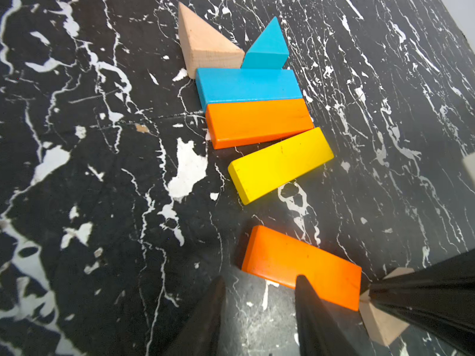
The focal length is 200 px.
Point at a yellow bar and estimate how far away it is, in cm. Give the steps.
Location: (264, 169)
Edges: (271, 145), (289, 181)
Span in pixels = sqrt((289 - 271)**2 + (181 - 145)**2) = 40 px
Physical span ~ 2.9 cm
Distance = focal length * physical span / span in pixels = 200 * 2.9 / 40 = 14.5 cm
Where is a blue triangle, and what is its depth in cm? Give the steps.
Location: (268, 53)
Edges: (255, 40), (285, 62)
Span in pixels = sqrt((285 - 255)**2 + (62 - 40)**2) = 37 px
Physical span ~ 3.0 cm
Distance = focal length * physical span / span in pixels = 200 * 3.0 / 37 = 16.2 cm
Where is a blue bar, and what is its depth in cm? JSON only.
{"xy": [223, 85], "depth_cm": 15.4}
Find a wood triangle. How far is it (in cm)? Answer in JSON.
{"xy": [209, 51], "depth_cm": 14.2}
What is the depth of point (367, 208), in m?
0.192
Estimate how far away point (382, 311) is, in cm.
14.2
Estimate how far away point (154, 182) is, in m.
0.131
